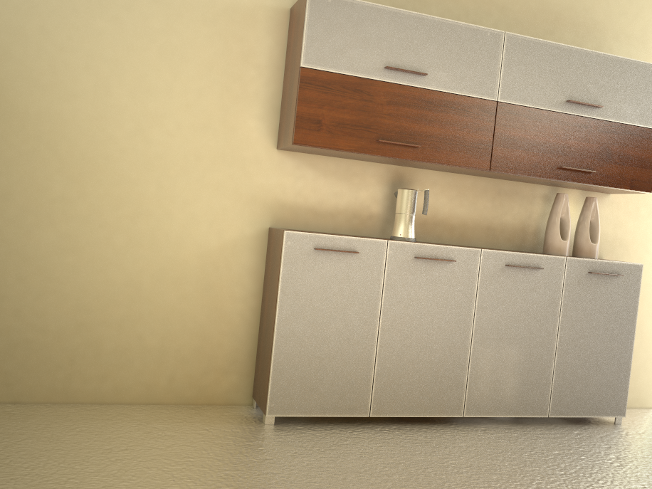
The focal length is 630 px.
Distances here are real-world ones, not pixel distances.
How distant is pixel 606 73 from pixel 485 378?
1.94m

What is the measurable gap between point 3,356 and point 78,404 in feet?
1.47

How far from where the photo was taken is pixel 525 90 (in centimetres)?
362

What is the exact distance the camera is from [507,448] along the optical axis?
3.32m

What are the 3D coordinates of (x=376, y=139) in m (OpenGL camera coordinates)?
(0.27, 0.56, -3.35)

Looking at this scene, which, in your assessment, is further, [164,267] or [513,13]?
[513,13]

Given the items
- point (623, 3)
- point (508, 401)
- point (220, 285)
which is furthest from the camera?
point (623, 3)

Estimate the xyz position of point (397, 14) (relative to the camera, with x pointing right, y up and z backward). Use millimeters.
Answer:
(378, 1216, -3337)

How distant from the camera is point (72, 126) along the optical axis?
10.4 ft

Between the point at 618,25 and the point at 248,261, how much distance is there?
2.90m

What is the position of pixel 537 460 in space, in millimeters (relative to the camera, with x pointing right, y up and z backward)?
(1056, -1080, -3194)

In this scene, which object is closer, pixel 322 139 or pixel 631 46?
pixel 322 139

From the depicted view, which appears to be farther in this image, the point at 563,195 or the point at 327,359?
the point at 563,195

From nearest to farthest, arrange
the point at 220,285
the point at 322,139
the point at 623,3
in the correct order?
the point at 322,139 < the point at 220,285 < the point at 623,3

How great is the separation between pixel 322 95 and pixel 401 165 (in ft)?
2.43

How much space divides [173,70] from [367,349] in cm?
181

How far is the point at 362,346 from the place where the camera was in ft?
11.2

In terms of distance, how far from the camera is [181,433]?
3021mm

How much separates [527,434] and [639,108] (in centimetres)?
207

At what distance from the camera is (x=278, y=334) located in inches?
128

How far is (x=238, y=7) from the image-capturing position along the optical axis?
341 centimetres

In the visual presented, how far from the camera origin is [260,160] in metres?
3.51

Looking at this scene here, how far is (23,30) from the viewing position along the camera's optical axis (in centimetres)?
308
